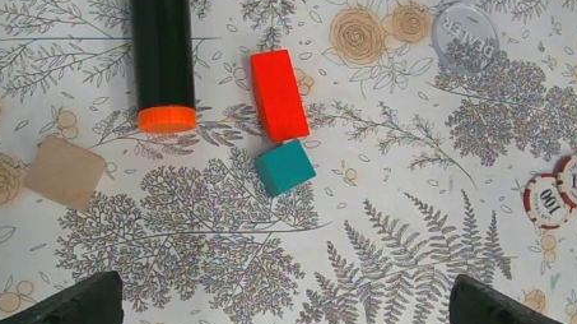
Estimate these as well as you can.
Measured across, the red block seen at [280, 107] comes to 0.026 m.
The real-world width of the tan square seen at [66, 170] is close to 0.035 m.
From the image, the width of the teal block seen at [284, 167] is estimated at 0.031 m.
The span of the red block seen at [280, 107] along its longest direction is 0.055 m.
